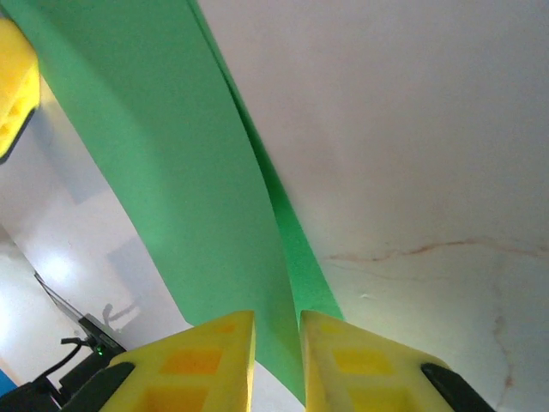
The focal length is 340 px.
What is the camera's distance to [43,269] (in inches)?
19.80

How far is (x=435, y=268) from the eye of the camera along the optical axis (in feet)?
0.214

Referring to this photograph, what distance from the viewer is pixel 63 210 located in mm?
226

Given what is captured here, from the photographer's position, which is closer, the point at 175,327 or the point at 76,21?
the point at 76,21

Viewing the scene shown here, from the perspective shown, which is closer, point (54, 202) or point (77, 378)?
point (54, 202)

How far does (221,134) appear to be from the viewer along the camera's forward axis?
0.081 metres

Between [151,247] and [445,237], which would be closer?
[445,237]

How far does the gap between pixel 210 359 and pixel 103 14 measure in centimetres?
9.1

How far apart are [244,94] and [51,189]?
0.659 feet

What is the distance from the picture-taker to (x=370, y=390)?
0.191 ft

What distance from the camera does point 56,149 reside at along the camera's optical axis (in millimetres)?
169

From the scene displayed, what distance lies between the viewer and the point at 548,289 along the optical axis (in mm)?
54

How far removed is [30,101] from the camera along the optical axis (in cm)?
14.4

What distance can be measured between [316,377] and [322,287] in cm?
2.8

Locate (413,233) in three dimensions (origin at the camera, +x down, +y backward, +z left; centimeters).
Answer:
(0.5, -6.4, -2.7)

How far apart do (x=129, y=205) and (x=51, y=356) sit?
2.317 ft

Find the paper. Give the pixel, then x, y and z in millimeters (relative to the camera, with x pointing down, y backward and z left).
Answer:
(171, 172), at (-11, -106, 32)

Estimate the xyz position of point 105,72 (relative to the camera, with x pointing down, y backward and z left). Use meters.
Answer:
(-0.040, -0.101, 0.050)
